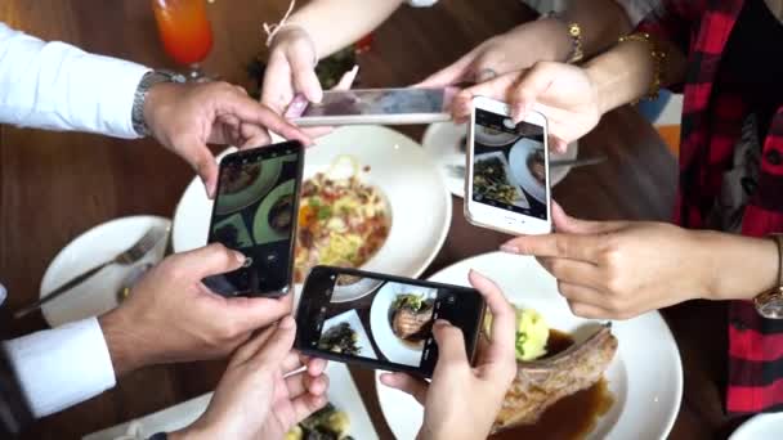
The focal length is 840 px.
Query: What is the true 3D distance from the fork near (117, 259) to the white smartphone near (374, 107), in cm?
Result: approx. 27.7 cm
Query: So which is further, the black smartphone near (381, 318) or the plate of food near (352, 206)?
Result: the plate of food
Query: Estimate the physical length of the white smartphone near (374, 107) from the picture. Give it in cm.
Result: approx. 14.9 cm
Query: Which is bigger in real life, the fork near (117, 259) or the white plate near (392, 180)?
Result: the white plate
